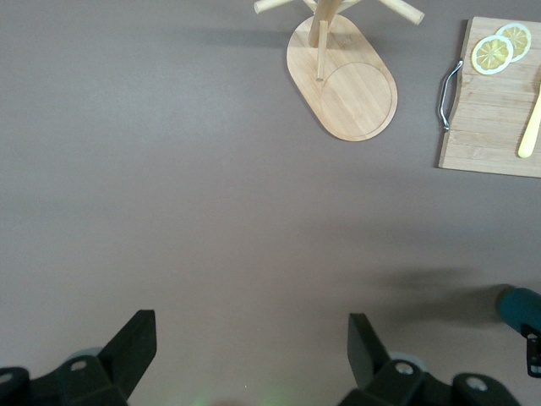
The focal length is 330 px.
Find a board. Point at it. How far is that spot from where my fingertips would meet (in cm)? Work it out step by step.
Where the fingertips would meet: pixel (252, 330), depth ≈ 16.4 cm
Board: pixel (493, 105), depth ≈ 53.8 cm
Forward = object depth − fingertip depth = 53.8 − 16.4 = 37.4 cm
Right of the fingertips ≈ 37.5 cm
Down from the fingertips ≈ -23.0 cm
Total distance = √(forward² + right² + down²) = √(37.4² + 37.5² + (-23.0)²) = 57.7 cm
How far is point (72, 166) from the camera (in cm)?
59.3
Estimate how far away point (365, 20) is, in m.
0.53
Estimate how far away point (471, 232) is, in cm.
60.0
